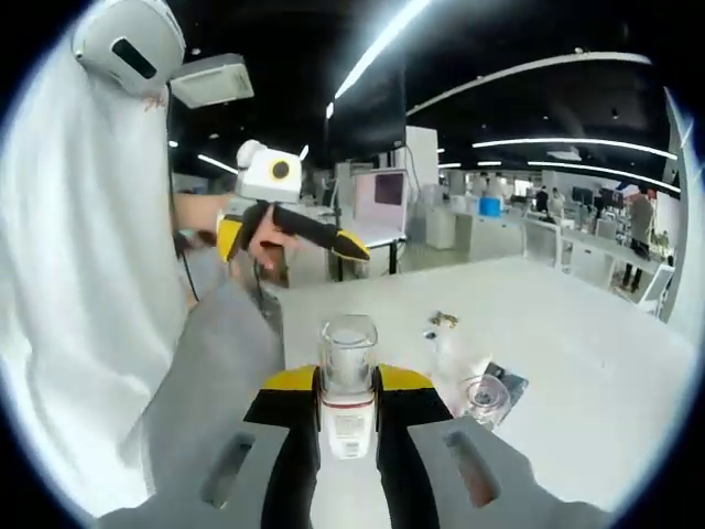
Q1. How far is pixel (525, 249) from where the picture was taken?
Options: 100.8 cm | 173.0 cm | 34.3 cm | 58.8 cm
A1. 173.0 cm

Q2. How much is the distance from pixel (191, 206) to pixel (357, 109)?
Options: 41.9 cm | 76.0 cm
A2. 76.0 cm

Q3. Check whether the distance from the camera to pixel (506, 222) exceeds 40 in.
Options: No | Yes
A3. Yes

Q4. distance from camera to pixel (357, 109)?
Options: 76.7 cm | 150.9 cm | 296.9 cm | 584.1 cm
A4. 76.7 cm

